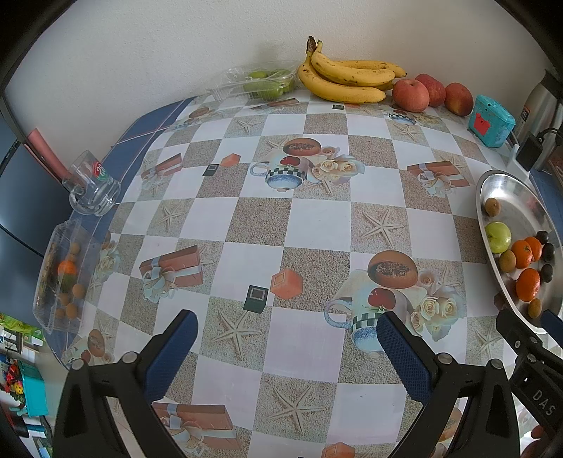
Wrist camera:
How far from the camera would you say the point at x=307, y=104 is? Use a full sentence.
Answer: The camera sees the point at x=307, y=104 at a depth of 33.0cm.
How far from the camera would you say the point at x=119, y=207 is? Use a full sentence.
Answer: The camera sees the point at x=119, y=207 at a depth of 30.1cm.
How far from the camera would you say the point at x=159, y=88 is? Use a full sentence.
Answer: The camera sees the point at x=159, y=88 at a depth of 43.1cm.
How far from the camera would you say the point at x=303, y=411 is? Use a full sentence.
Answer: The camera sees the point at x=303, y=411 at a depth of 14.9cm.
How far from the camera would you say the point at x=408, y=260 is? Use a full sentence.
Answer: The camera sees the point at x=408, y=260 at a depth of 19.3cm.
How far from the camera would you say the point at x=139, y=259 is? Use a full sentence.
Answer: The camera sees the point at x=139, y=259 at a depth of 24.3cm.
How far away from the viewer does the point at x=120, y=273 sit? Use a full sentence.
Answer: The point at x=120, y=273 sits 24.0cm from the camera.
